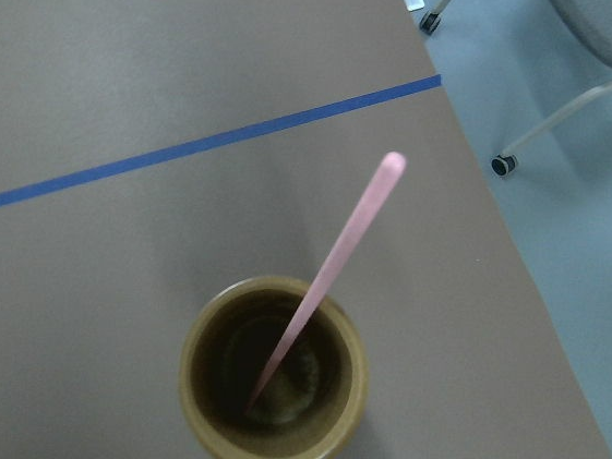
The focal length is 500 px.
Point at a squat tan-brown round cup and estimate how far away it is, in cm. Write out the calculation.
Pixel: (259, 287)
Endpoints: (180, 367), (366, 367)
Apparent size = 366 − 180 = 186 px
Physical size ≈ 8.1 cm
Distance from the camera = focal length × physical size ÷ apparent size = 500 × 8.1 ÷ 186 = 21.8 cm
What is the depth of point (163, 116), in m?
0.393
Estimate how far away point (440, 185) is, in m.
0.388
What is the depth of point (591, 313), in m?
1.201
